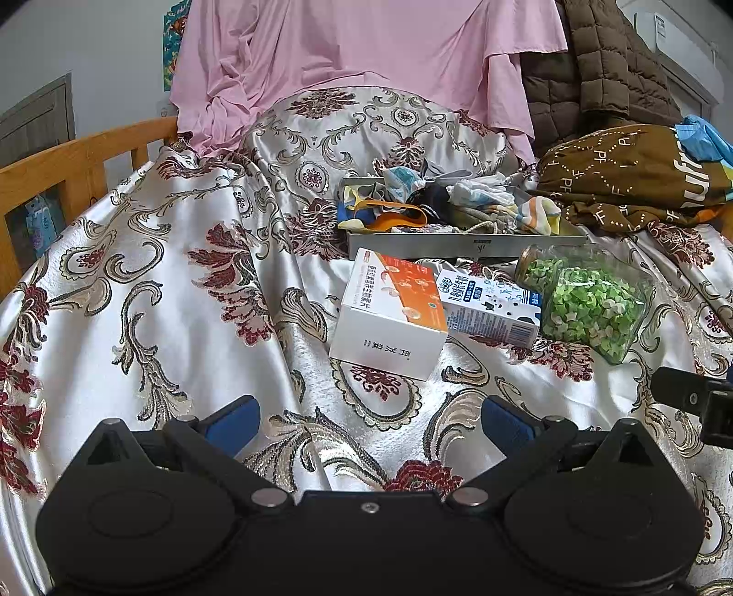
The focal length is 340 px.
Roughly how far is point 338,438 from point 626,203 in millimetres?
626

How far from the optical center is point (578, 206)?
53.4cm

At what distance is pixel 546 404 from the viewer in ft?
0.77

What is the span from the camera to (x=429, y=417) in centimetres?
19.7

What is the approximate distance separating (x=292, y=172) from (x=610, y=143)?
2.101 ft

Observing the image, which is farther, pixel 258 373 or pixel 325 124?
pixel 325 124

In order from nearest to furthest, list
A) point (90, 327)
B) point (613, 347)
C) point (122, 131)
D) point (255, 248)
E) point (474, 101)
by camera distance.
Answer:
point (90, 327) → point (613, 347) → point (255, 248) → point (122, 131) → point (474, 101)

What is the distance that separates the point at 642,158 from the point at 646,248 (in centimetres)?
20.4

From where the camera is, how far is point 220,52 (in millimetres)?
805

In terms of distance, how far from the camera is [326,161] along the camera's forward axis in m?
0.60

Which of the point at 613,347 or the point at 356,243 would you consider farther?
the point at 356,243

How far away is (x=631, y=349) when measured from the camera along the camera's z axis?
29.3 centimetres

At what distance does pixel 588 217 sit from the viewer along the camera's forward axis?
1.669 ft

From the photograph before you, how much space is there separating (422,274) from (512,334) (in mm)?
103

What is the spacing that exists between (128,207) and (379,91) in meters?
0.66

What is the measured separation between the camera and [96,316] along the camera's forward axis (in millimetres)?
183

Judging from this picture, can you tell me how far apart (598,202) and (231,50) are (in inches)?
45.42

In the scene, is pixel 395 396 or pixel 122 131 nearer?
pixel 395 396

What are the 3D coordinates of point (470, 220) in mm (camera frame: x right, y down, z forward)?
(144, -139, 469)

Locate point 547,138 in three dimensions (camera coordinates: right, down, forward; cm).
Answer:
(47.9, -48.2, 74.9)

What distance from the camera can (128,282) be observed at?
0.704 ft

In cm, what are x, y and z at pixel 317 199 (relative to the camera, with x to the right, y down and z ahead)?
(-8.6, -18.9, 52.8)

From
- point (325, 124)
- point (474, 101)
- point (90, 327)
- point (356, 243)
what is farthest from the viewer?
point (474, 101)
